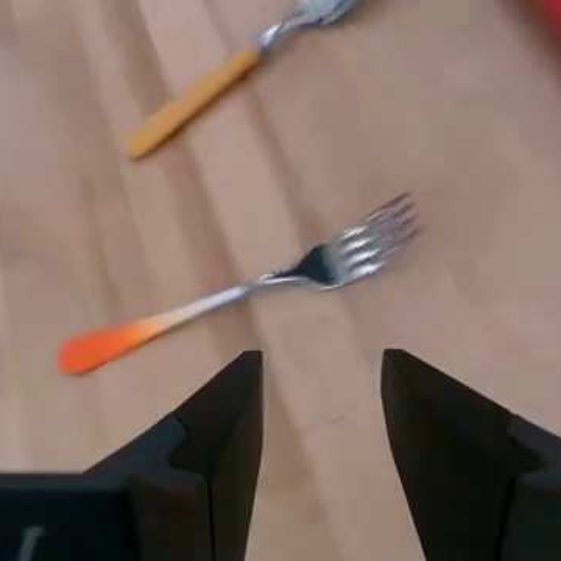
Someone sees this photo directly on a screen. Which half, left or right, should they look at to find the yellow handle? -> Left.
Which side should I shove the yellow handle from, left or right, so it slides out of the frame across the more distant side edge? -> Left.
